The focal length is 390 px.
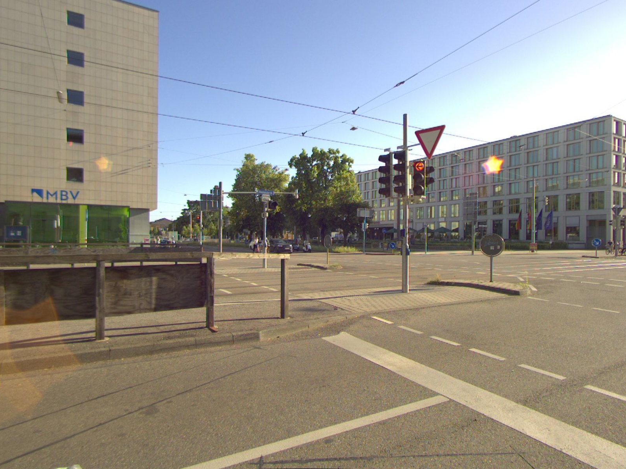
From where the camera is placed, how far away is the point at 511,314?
7.18 m

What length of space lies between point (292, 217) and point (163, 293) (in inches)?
2545

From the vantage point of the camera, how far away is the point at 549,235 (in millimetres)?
70987

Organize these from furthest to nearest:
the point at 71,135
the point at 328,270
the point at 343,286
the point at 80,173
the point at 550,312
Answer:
1. the point at 71,135
2. the point at 80,173
3. the point at 328,270
4. the point at 343,286
5. the point at 550,312

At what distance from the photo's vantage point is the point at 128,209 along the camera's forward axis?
36362mm

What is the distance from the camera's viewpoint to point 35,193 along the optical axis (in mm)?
32399

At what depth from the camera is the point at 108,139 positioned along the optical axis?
35256 millimetres

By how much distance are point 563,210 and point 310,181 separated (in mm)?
49267

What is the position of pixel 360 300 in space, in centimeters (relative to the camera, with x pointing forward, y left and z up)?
(816, -99, -134)

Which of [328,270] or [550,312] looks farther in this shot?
[328,270]

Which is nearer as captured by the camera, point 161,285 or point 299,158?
point 161,285

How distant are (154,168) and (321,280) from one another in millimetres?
30527

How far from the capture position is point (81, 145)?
34.1 meters

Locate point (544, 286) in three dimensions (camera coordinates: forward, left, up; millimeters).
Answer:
(11022, -6558, -1410)

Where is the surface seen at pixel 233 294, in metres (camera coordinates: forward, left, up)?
(8.74, 1.80, -1.31)

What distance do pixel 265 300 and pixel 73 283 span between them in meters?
3.73

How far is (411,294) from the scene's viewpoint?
30.1 ft

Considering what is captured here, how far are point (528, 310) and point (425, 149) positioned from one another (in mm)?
4159

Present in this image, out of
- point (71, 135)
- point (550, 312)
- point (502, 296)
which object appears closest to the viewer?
point (550, 312)

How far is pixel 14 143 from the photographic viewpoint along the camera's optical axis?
31673 mm

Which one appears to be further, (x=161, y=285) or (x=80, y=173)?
(x=80, y=173)

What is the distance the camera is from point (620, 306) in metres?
8.14

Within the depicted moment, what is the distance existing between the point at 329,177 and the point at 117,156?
36286mm
